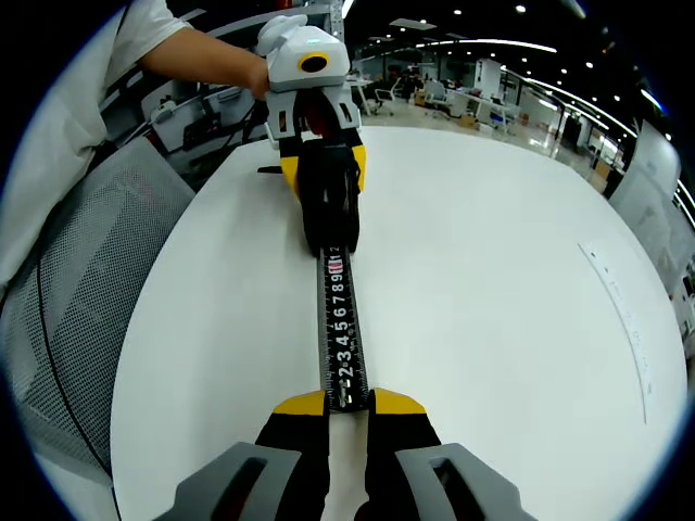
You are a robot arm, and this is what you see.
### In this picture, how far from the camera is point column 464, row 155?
370 mm

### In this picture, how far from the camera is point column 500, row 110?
2820 mm

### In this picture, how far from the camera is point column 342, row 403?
108 mm

